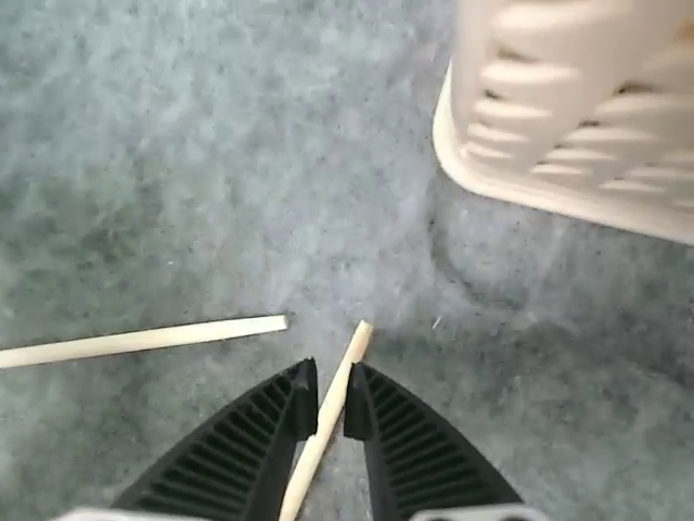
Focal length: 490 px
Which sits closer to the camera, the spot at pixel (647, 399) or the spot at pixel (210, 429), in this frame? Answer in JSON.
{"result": "spot at pixel (210, 429)"}

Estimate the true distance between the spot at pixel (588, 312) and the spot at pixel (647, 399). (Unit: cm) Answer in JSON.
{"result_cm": 2.9}

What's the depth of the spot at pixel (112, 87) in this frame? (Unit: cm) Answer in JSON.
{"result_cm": 16.0}

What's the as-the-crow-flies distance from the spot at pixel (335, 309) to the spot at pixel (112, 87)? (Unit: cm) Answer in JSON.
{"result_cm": 10.2}

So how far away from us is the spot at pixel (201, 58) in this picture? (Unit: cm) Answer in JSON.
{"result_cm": 15.2}

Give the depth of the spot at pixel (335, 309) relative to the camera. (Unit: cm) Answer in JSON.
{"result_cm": 15.2}

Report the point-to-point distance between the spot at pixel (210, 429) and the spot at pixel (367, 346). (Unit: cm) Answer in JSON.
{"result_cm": 6.8}

